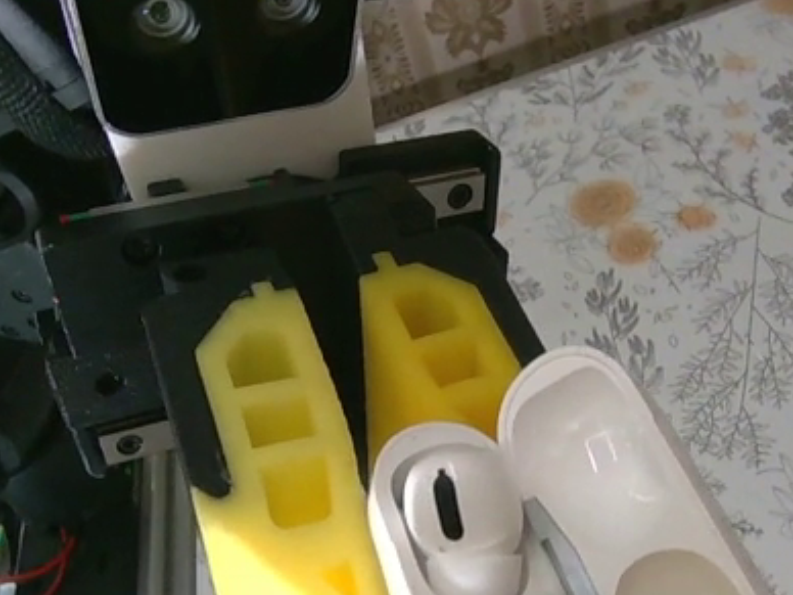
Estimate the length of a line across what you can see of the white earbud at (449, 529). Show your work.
True size ≈ 1.4 cm
Opposite edges: (409, 529), (522, 529)
Size in the image = 522 - 409 = 113 px
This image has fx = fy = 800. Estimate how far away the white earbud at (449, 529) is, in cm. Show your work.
Distance from the camera = focal length × true size / size in the image = 800 × 1.4 / 113 = 9.9 cm
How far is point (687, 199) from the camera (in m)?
0.466
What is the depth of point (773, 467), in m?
0.363
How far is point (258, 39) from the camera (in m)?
0.121
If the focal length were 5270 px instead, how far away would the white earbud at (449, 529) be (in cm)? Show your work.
Distance from the camera = focal length × true size / size in the image = 5270 × 1.4 / 113 = 65.3 cm
